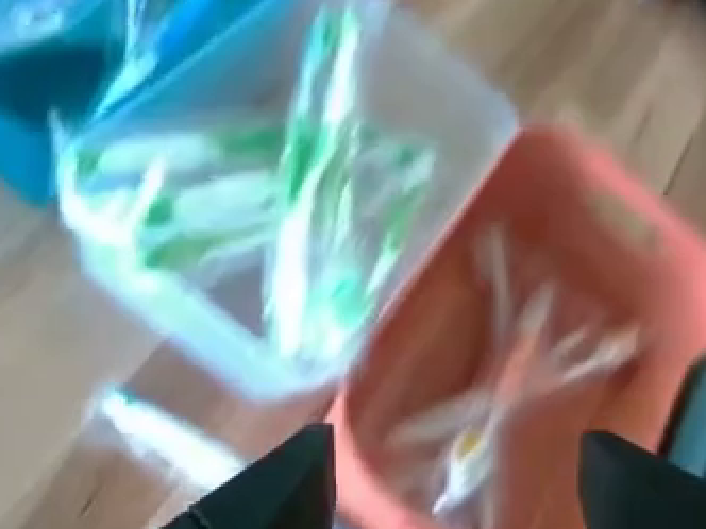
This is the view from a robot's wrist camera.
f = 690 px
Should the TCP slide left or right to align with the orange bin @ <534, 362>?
Right
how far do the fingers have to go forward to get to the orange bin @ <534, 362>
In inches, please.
Approx. 8.3 inches
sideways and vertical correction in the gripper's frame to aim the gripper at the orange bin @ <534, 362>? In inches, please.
Right: 2.3 inches / down: 2.5 inches
